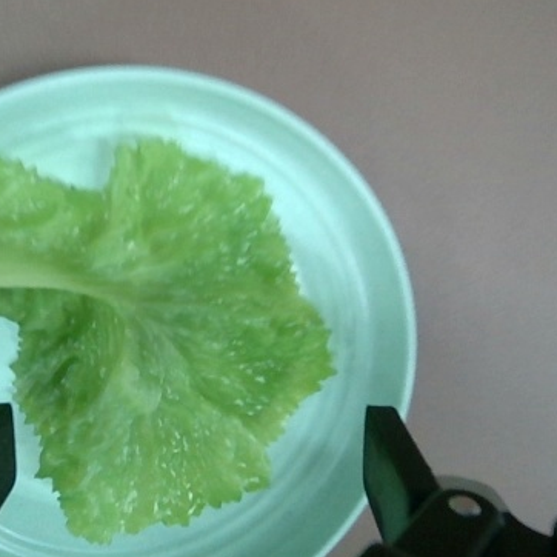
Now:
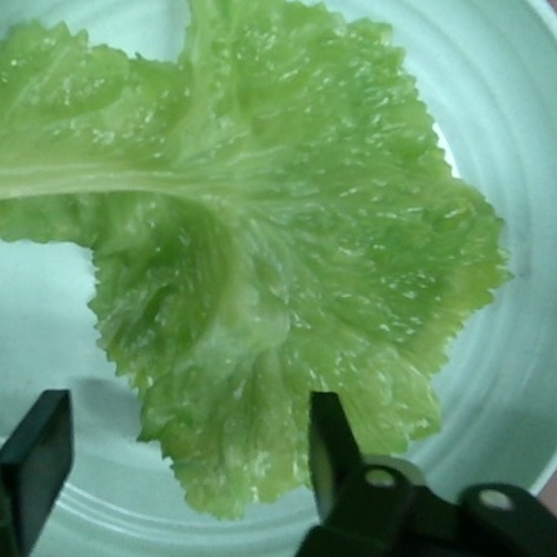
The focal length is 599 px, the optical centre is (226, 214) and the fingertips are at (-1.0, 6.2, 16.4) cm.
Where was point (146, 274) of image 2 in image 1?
[59, 347]
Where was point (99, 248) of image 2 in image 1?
[24, 325]
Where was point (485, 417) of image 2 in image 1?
[312, 476]
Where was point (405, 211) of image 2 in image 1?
[257, 319]
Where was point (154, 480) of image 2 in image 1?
[43, 510]
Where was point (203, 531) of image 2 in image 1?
[80, 556]
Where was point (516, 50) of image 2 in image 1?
[348, 210]
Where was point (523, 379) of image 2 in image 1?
[340, 449]
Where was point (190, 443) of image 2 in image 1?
[75, 482]
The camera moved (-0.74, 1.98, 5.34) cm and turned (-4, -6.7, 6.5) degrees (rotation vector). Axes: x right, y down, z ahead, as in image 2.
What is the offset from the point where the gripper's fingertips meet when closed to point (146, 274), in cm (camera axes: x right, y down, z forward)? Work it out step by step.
Same point in image 1: (59, 347)
Lens distortion: small
With the camera's turn undone = (59, 347) rotated by (4, 6.7, -6.5) degrees = (147, 315)
Disparity in y = 315 - 274 = 41 px
Pixels from centre = 315 - 214 = 101 px
Depth = (focal length · move down - pixels from centre · move ahead) / disparity = (599 · 1.98 - 101 · 5.34) / 41 = (1186.02 - 539.34) / 41 = 646.68 / 41 = 15.8 cm
Right of the camera = (x - centre x) · depth / focal length = (146 - 226) · 15.8 / 599 = -2.1 cm
Down from the camera = (y - centre y) · depth / focal length = (274 - 214) · 15.8 / 599 = 1.6 cm
From the fingertips = (right, down, depth) - fingertips = (-2.1, 1.6, 15.8) - (-1.0, 6.2, 16.4) = (-1.1, -4.6, -0.6) cm
Would closing now pinch that exact spot? no
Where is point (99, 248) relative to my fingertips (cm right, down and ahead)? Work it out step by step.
Same point in image 1: (24, 325)
Lens distortion: small
With the camera's turn undone = (24, 325) rotated by (4, 6.7, -6.5) degrees = (112, 297)
Disparity in y = 297 - 248 = 49 px
Pixels from centre = 297 - 214 = 83 px
Depth = (focal length · move down - pixels from centre · move ahead) / disparity = (599 · 1.98 - 83 · 5.34) / 49 = (1186.02 - 443.22) / 49 = 742.8 / 49 = 15.2 cm
Right of the camera = (x - centre x) · depth / focal length = (99 - 226) · 15.2 / 599 = -3.2 cm
Down from the camera = (y - centre y) · depth / focal length = (248 - 214) · 15.2 / 599 = 0.9 cm
From the fingertips = (right, down, depth) - fingertips = (-3.2, 0.9, 15.2) - (-1.0, 6.2, 16.4) = (-2.2, -5.3, -1.2) cm
Would closing now pinch that exact spot? no
